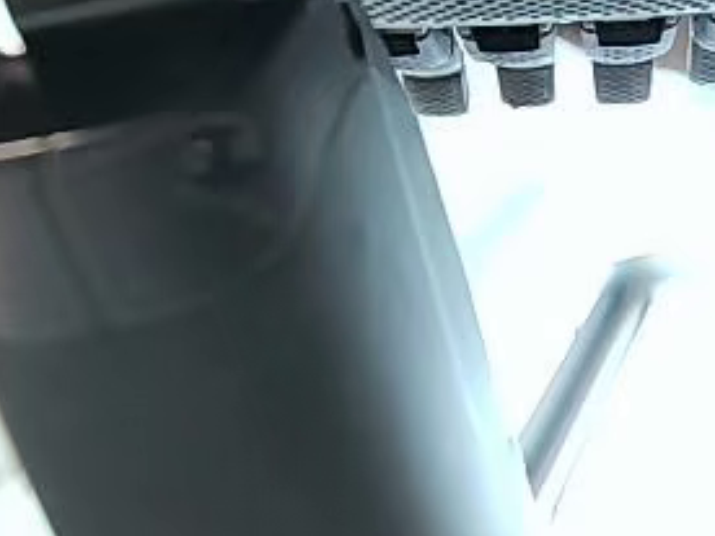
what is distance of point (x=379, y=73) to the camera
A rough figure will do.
~7cm
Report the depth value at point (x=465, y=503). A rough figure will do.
~7cm
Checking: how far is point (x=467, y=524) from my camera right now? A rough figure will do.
~7cm
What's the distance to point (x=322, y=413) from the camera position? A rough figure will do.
~6cm
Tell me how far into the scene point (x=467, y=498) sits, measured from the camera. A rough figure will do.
~7cm
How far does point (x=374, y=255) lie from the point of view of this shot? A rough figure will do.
~6cm
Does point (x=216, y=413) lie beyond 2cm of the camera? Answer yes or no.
yes
